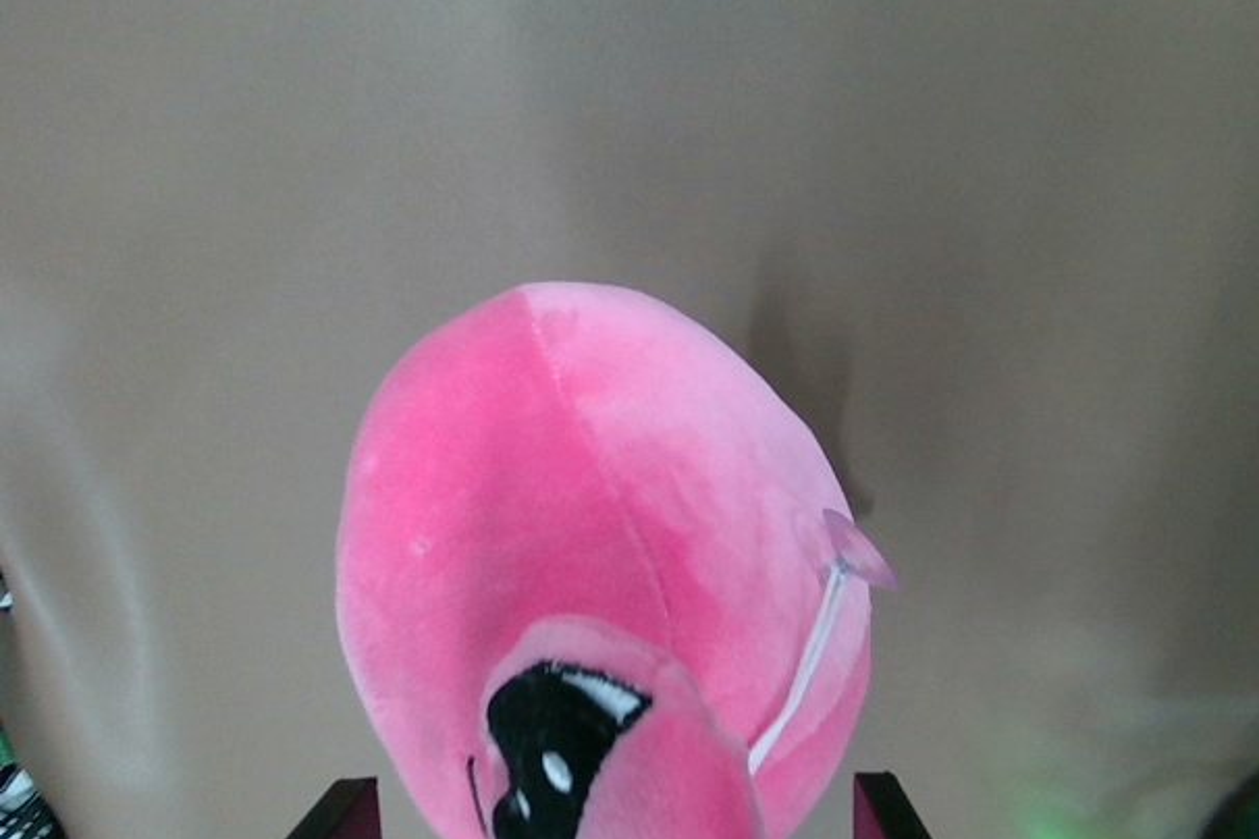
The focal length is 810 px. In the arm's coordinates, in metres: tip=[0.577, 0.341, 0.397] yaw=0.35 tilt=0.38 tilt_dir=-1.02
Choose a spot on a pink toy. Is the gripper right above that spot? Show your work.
Pink toy: at (603, 611)
Spot straight below the gripper: (616, 780)
Offset right in the image ~ -0.002 m
Offset up in the image ~ 0.002 m
Image right, in the arm's axes = (cos(yaw), sin(yaw)) = (cos(0.35), sin(0.35)) = (0.939, 0.343)
Image up, in the arm's axes = (-sin(yaw), cos(yaw)) = (-0.343, 0.939)
Move = offset right * image right + offset up * image up = -0.002 * (0.939, 0.343) + 0.002 * (-0.343, 0.939) = (-0.003, 0.001) m
Goal = tip + move = (0.577, 0.341) + (-0.003, 0.001) = (0.574, 0.342) m
Distance to move = sqrt((-0.003)**2 + 0.001**2) = 0.003 m
Lined up (within 0.02 m)? 0.003 < 0.02, so yes
